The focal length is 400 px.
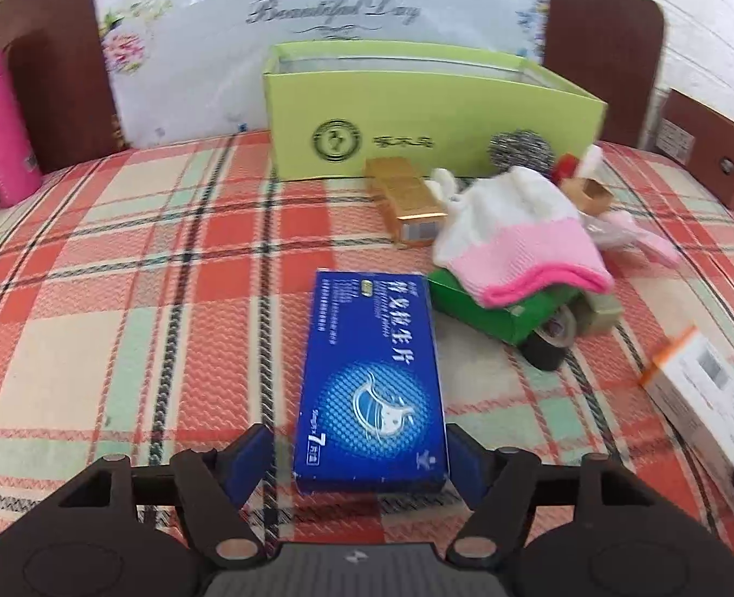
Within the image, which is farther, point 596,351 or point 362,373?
point 596,351

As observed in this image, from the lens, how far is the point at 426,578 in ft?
0.17

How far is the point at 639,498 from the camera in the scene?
0.208 ft

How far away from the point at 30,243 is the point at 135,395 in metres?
0.21

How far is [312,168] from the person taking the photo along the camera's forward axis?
0.29 m

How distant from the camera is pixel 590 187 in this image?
26.9 cm

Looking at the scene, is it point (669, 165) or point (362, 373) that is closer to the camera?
point (362, 373)

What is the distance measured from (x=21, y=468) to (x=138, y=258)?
150 millimetres

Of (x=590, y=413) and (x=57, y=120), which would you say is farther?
(x=57, y=120)

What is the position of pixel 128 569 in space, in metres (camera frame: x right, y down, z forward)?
(-0.038, 0.043, 0.045)

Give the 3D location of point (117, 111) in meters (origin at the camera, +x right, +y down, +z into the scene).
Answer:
(-0.268, -0.212, 0.346)

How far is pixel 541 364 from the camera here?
18.2cm

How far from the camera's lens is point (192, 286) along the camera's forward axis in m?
0.22

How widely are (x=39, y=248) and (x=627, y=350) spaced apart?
1.367 ft

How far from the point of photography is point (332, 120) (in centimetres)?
26.6

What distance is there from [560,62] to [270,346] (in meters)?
0.47

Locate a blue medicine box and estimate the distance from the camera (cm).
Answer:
(372, 378), 14.7 cm

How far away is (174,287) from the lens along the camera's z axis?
21.5 centimetres
